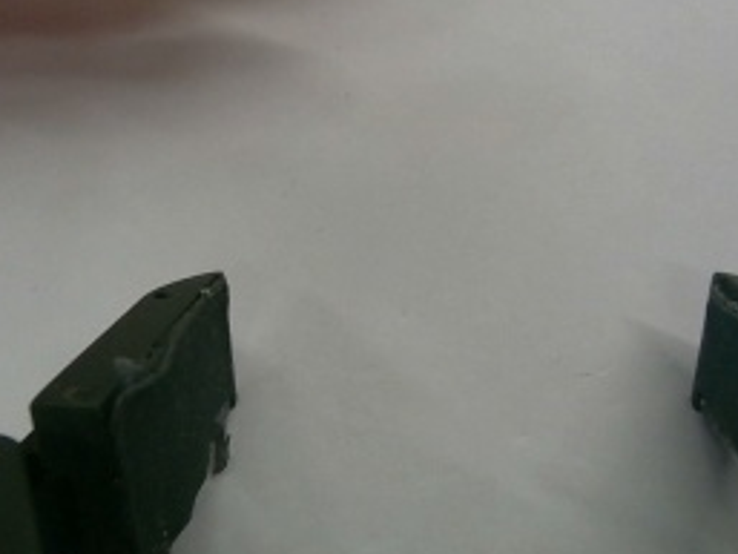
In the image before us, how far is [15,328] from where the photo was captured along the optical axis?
0.11m

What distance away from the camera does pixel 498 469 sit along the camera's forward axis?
3.78 inches

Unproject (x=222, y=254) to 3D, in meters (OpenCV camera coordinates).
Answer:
(-0.027, -0.004, 0.117)

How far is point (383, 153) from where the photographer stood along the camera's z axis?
12.6 centimetres

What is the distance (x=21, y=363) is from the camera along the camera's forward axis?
110 millimetres

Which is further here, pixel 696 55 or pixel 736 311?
pixel 696 55

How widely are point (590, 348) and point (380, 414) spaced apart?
0.04 meters

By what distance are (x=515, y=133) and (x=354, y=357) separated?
0.06 m

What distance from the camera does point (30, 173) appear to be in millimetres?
129

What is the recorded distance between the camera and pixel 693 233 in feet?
0.37

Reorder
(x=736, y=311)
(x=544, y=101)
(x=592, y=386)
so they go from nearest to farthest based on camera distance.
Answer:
(x=736, y=311)
(x=592, y=386)
(x=544, y=101)

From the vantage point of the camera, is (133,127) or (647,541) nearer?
(647,541)

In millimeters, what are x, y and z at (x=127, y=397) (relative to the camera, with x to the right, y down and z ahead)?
(-23, 12, 62)

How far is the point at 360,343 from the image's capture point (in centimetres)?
10.7

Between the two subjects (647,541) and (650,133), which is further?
(650,133)

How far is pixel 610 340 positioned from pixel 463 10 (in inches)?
3.39

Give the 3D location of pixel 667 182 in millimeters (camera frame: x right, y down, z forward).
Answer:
(59, -19, 119)

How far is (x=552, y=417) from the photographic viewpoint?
3.90 inches

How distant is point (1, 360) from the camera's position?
11.1 centimetres

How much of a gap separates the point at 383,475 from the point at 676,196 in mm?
77

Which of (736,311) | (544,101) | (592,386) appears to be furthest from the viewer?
(544,101)

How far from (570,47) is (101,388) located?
12.1cm

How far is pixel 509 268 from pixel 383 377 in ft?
0.10
